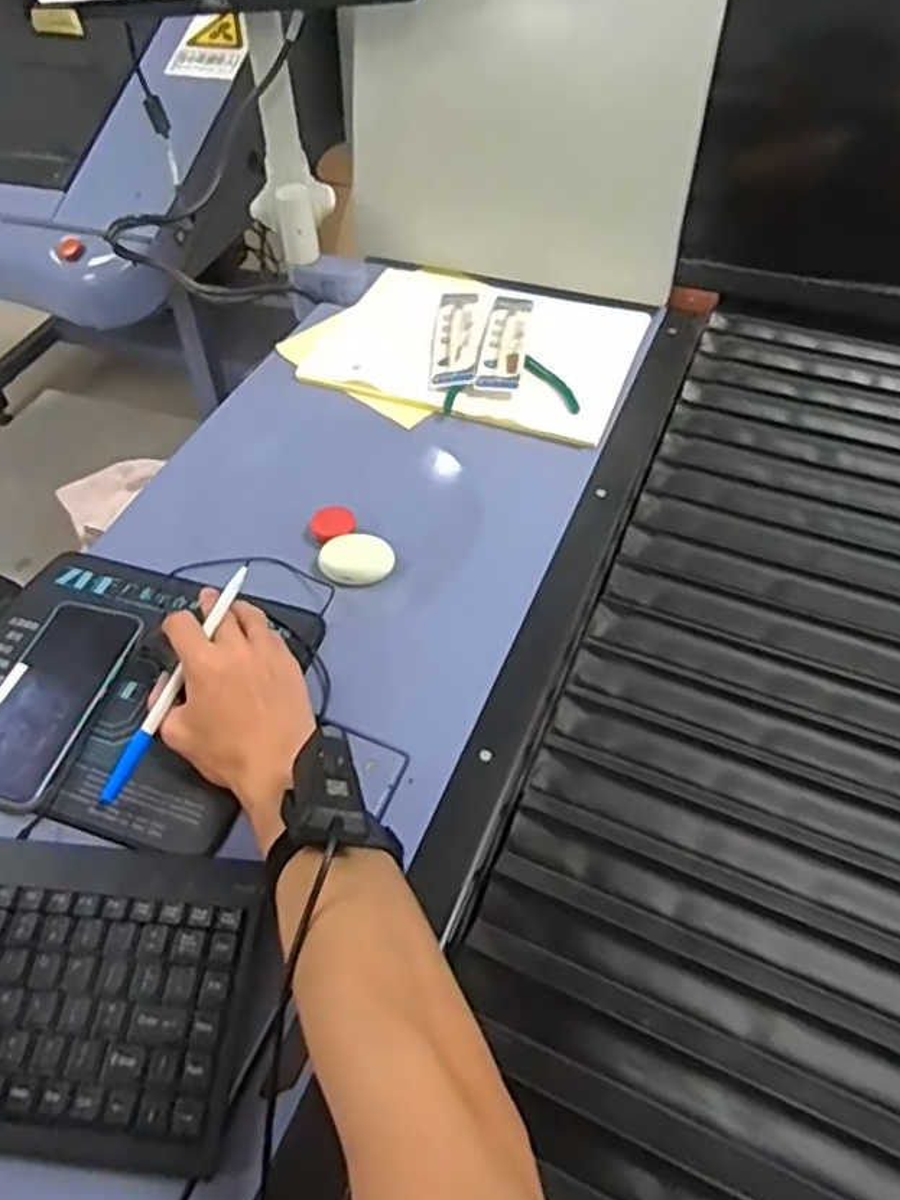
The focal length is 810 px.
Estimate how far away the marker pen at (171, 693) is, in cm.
53.7
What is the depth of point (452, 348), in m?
0.840
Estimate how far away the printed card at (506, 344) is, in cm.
83.3
